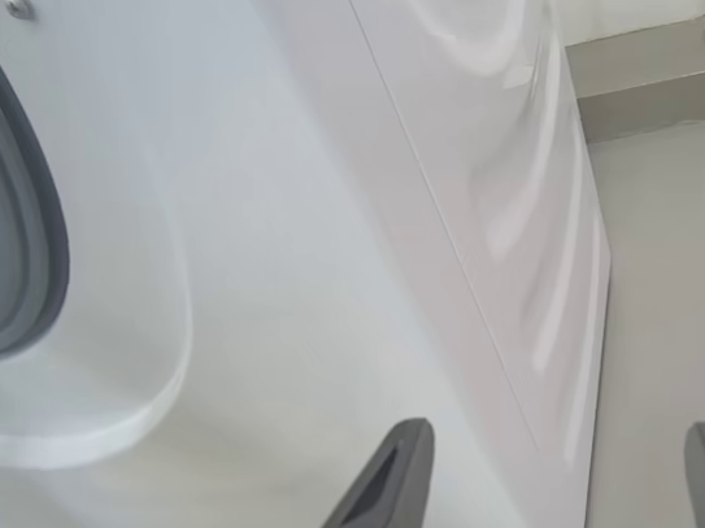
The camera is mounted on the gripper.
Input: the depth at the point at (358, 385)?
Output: Seen from the camera, the point at (358, 385) lies at a depth of 313 mm.
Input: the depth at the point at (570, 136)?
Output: Seen from the camera, the point at (570, 136) lies at a depth of 544 mm.
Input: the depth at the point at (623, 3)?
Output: Seen from the camera, the point at (623, 3) lies at a depth of 1019 mm.
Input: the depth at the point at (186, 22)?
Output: Seen from the camera, the point at (186, 22) lies at a depth of 226 mm.
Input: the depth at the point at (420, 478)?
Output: Seen from the camera, the point at (420, 478) lies at a depth of 95 mm.
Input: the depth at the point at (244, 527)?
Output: Seen from the camera, the point at (244, 527) lies at a depth of 446 mm.
